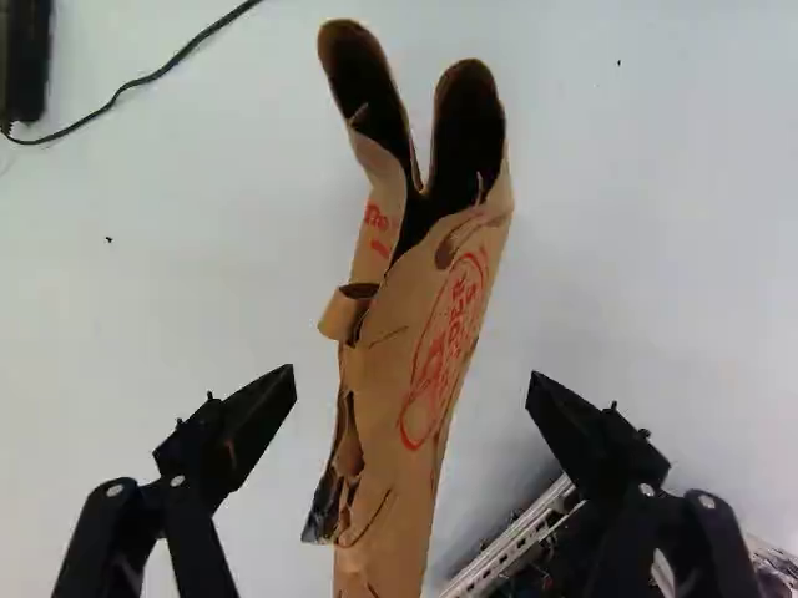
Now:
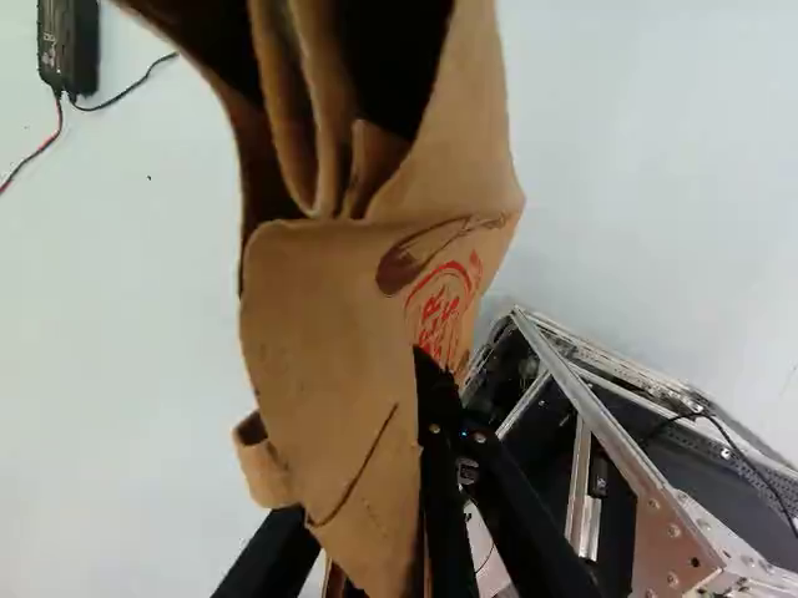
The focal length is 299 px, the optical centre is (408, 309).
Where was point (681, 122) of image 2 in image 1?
out of view
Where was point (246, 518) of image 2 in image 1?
out of view
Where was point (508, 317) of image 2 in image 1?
hidden
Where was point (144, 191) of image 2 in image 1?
[99, 256]
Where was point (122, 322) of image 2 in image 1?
[67, 410]
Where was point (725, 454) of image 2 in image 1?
out of view
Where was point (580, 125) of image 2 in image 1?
[718, 234]
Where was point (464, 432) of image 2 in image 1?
on the gripper
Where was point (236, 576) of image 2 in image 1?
on the gripper
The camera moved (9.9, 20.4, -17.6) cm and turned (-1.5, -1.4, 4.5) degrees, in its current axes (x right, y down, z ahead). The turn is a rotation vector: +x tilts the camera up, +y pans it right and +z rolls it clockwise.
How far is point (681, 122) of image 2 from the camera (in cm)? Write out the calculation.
Same point in image 1: out of view, so can't triangulate
Depth by eye ≈ 54.8 cm
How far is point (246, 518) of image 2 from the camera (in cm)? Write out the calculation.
Same point in image 1: out of view, so can't triangulate
Depth by eye ≈ 100.0 cm
